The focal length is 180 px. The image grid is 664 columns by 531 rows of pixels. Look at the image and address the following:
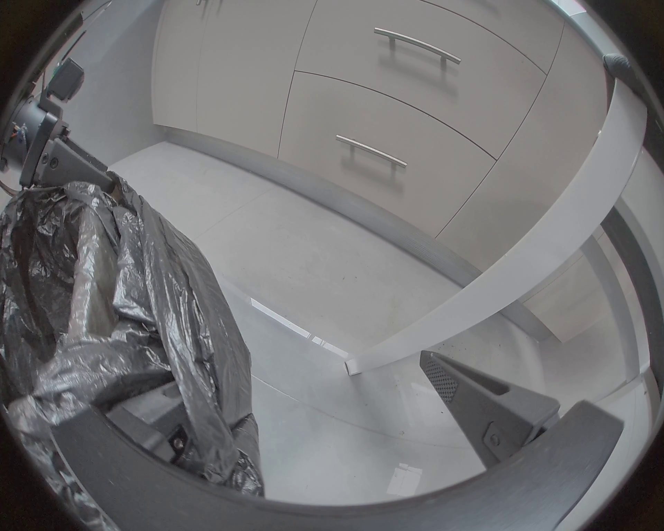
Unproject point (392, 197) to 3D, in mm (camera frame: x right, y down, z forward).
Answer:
(136, -156, 382)

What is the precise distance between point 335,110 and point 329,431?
1.870 ft

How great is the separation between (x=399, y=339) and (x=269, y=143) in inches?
20.17

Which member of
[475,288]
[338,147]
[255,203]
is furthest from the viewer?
[255,203]

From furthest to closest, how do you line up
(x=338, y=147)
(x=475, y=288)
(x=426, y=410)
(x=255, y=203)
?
1. (x=255, y=203)
2. (x=338, y=147)
3. (x=426, y=410)
4. (x=475, y=288)

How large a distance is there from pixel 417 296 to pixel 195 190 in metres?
0.680

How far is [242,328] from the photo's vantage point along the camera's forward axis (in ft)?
0.870

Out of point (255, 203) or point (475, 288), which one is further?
point (255, 203)

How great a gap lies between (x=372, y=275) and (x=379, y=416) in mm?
291

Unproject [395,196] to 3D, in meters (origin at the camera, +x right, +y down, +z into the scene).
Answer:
(0.141, -0.156, 0.379)

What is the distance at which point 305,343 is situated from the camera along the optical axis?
281 millimetres

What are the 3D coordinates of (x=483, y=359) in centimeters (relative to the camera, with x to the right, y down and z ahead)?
(40.7, 25.2, 35.9)

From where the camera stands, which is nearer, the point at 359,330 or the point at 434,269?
the point at 359,330

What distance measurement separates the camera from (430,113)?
24.0 cm

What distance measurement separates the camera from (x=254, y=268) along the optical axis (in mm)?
337

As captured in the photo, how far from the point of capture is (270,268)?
349mm

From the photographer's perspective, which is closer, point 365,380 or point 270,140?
point 365,380

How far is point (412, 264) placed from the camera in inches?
19.53

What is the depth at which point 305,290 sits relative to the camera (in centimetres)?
34.4

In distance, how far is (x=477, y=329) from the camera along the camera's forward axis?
0.417 meters

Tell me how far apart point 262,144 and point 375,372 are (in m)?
0.590

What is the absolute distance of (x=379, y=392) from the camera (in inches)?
10.26

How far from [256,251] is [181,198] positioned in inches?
11.89
